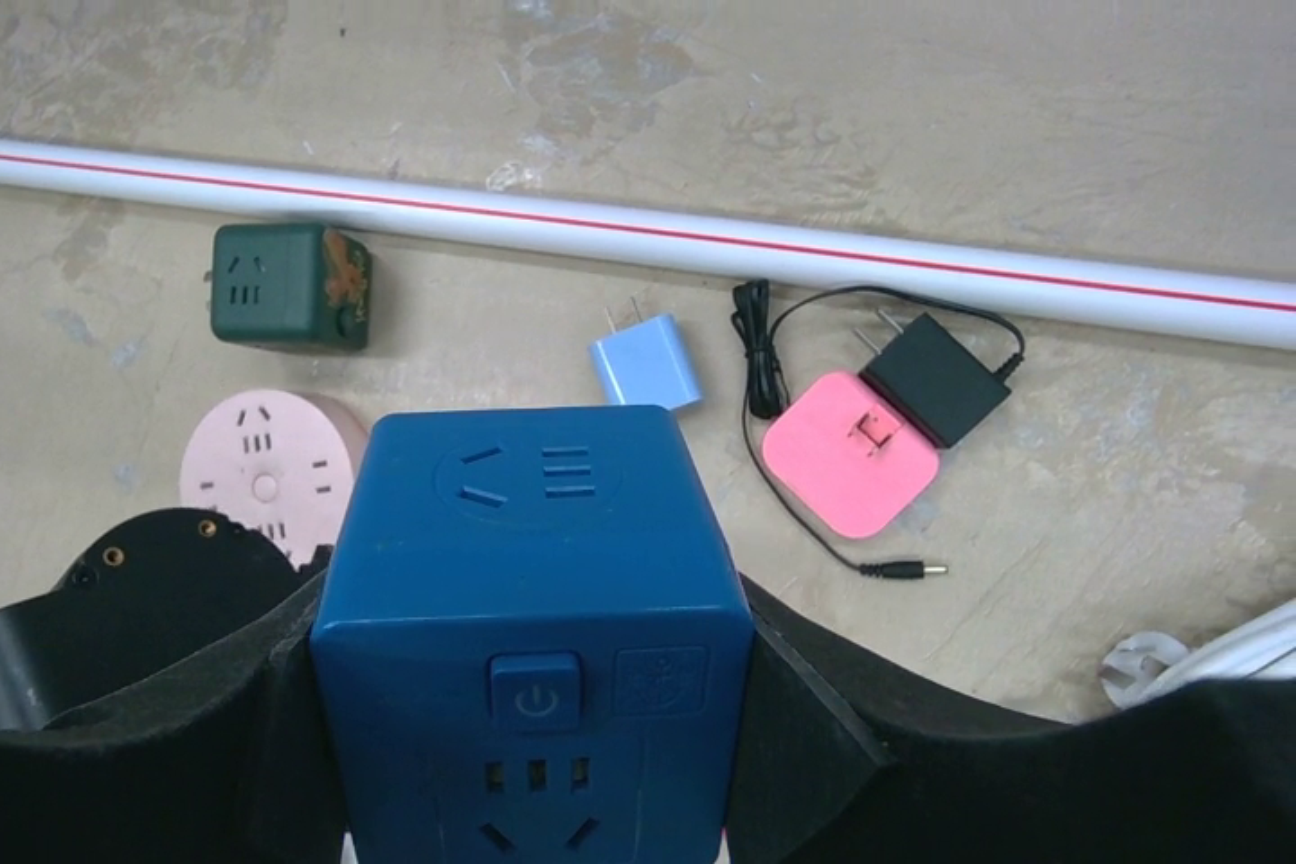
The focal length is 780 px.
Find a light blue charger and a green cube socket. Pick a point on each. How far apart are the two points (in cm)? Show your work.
Light blue charger: at (648, 369), depth ~ 35.2 cm
Green cube socket: at (294, 283), depth ~ 36.0 cm
Gap across the image ~ 16.7 cm
Depth gap = 36.0 - 35.2 = 0.8 cm
Distance = sqrt(gap across the image**2 + depth gap**2) = sqrt(16.7**2 + 0.8**2) = 16.7 cm
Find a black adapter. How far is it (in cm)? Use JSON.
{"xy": [940, 384], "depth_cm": 32.6}
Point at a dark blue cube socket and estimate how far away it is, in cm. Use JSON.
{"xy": [533, 542], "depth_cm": 10.7}
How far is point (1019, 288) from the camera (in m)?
0.32
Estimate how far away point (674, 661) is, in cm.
9.9
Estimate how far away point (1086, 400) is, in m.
0.33
